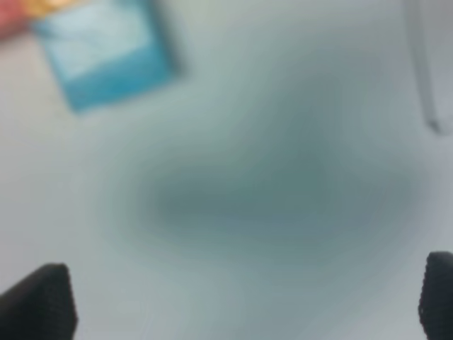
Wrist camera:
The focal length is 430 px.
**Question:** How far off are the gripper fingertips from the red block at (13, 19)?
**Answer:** 129 millimetres

